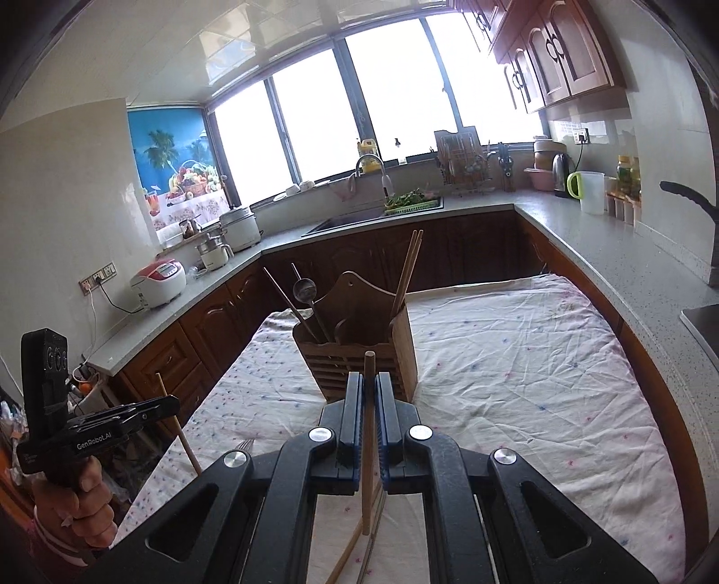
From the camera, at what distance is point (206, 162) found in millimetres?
1885

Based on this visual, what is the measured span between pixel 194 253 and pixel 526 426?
2.030m

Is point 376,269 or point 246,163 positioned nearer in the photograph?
point 376,269

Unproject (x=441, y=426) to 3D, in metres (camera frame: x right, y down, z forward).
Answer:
(0.098, 0.153, 0.327)

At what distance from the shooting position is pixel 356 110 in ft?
5.392

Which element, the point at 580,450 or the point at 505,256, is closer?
the point at 580,450

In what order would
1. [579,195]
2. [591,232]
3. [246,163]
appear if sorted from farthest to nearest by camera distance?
[246,163]
[579,195]
[591,232]

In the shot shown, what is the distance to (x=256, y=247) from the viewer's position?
5.703 feet

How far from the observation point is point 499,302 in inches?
20.94

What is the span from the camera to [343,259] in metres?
1.468

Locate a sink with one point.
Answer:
(359, 220)

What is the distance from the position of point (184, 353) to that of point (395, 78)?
2.146 m

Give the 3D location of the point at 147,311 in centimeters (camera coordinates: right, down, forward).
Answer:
(-118.0, 2.0, 115.6)

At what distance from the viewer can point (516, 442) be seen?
26.6 cm

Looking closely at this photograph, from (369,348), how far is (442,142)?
1529 mm

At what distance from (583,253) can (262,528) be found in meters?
0.735

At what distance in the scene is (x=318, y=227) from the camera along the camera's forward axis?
1.700m

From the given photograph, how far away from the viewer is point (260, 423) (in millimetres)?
408
